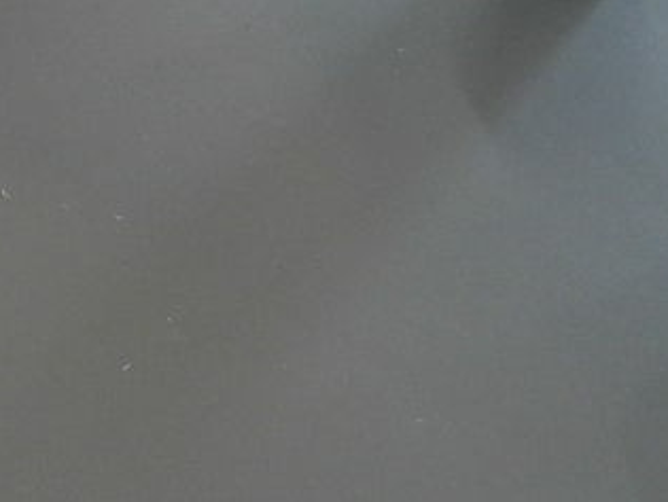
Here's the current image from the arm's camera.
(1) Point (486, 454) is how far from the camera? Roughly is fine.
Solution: 0.40 meters
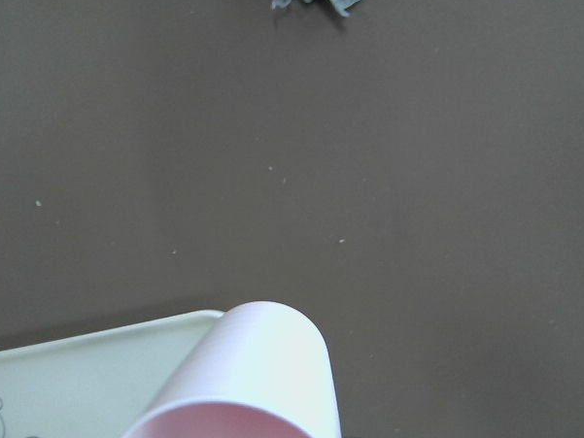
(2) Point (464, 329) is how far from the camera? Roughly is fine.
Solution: 0.26 meters
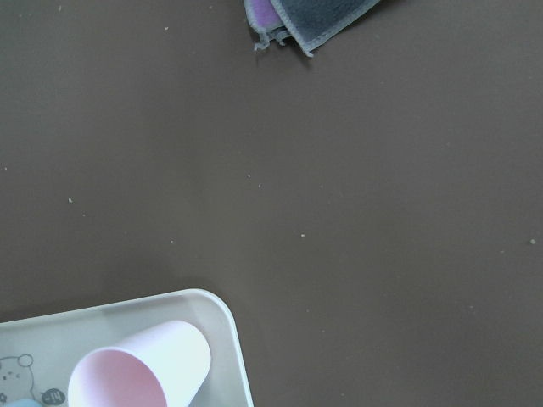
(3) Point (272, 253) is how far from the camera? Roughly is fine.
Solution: 0.30 meters
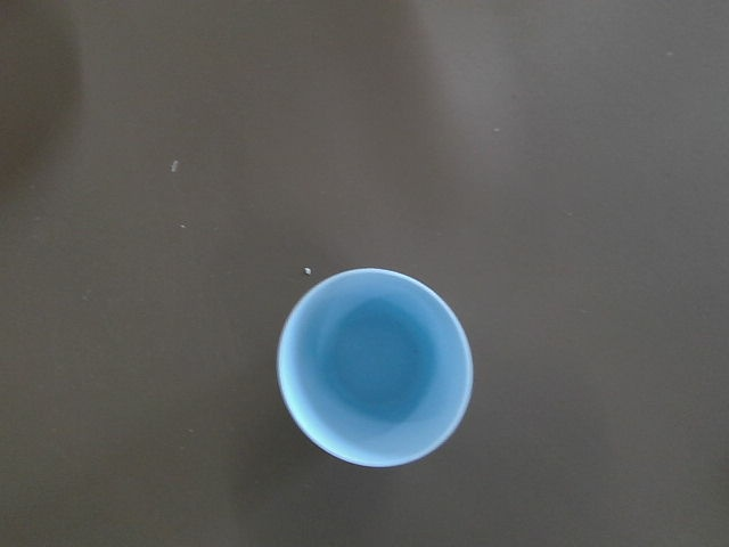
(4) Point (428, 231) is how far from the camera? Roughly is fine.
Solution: 0.30 meters
